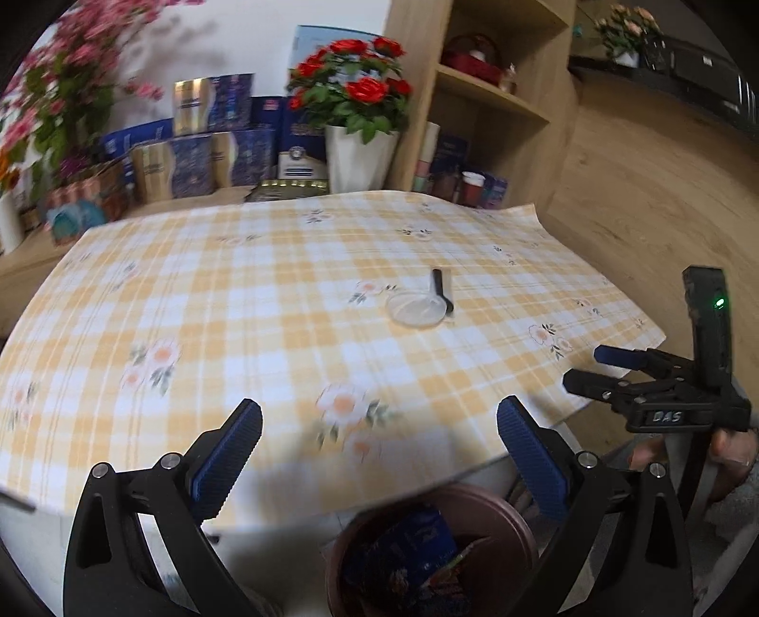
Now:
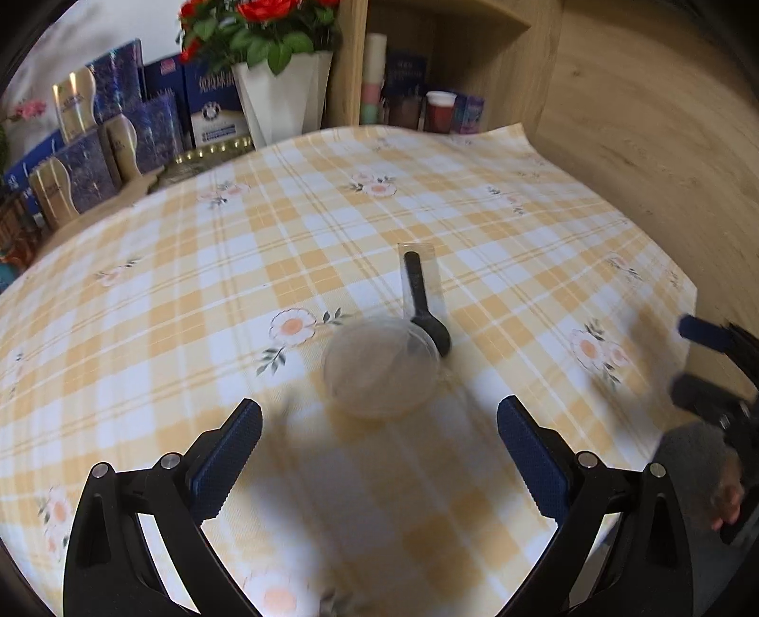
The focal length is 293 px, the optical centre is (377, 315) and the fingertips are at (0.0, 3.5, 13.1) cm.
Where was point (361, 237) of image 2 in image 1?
[408, 257]
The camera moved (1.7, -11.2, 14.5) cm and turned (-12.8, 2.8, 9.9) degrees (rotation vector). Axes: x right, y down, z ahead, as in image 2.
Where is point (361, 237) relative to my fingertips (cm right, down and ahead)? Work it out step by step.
Same point in image 1: (408, 257)
Lens distortion: small
Corrected for the turn = (408, 257) rotated by (12.8, -2.8, -9.9) degrees = (378, 182)
Disparity in y = 182 - 237 = -55 px
Pixels from centre = 182 - 315 = -133 px
Depth = (focal length * move down - pixels from centre * move ahead) / disparity = (293 * (-11.2) - (-133) * 14.5) / (-55) = (-3281.6 - (-1928.5)) / (-55) = -1353.1 / (-55) = 24.6 cm
Right of the camera: about -1.4 cm
Down from the camera: about -6.7 cm
From the fingertips = (right, down, depth) - fingertips = (-1.4, -6.7, 24.6) - (0.0, 3.5, 13.1) = (-1.4, -10.2, 11.5) cm
Would closing now pinch that exact spot? no
